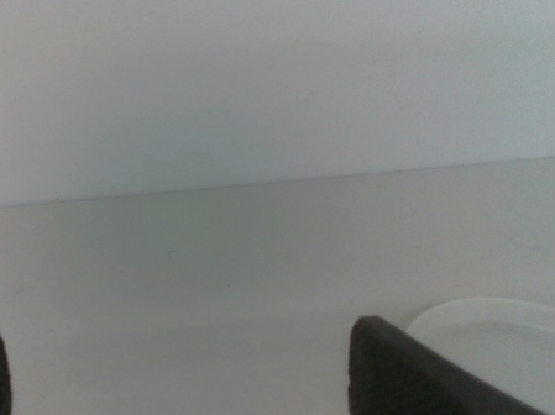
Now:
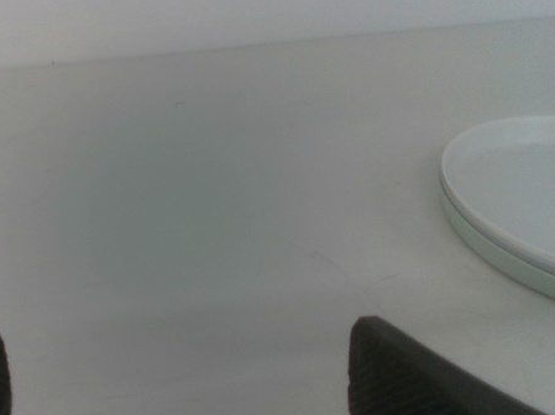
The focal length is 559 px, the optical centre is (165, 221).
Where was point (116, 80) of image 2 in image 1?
[116, 222]
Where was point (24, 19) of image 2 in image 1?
[33, 164]
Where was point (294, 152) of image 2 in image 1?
[275, 317]
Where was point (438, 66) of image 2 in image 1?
[407, 216]
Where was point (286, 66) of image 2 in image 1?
[270, 210]
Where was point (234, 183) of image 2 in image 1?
[220, 352]
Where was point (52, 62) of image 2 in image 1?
[57, 198]
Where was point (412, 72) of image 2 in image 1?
[383, 223]
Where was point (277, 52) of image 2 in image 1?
[262, 193]
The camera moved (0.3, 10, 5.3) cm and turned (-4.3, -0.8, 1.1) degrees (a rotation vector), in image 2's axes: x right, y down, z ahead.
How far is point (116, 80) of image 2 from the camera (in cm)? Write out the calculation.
Same point in image 1: (116, 222)
Lens distortion: small
With the camera's turn undone = (116, 222) rotated by (4.3, 0.8, -1.1) degrees = (123, 181)
Shift in y = 181 - 80 = 101 px
Pixels from centre = 181 - 221 = -40 px
Depth = (focal length × move down - pixels from centre × move ahead) / shift = (559 × 10 - (-40) × 5.3) / 101 = (5590 - (-212)) / 101 = 5802 / 101 = 57.4 cm
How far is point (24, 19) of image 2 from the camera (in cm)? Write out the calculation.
Same point in image 1: (33, 164)
Lens distortion: small
With the camera's turn undone = (33, 164) rotated by (4.3, 0.8, -1.1) degrees = (38, 124)
Shift in y = 124 - 19 = 105 px
Pixels from centre = 124 - 221 = -97 px
Depth = (focal length × move down - pixels from centre × move ahead) / shift = (559 × 10 - (-97) × 5.3) / 105 = (5590 - (-514.1)) / 105 = 6104.1 / 105 = 58.1 cm
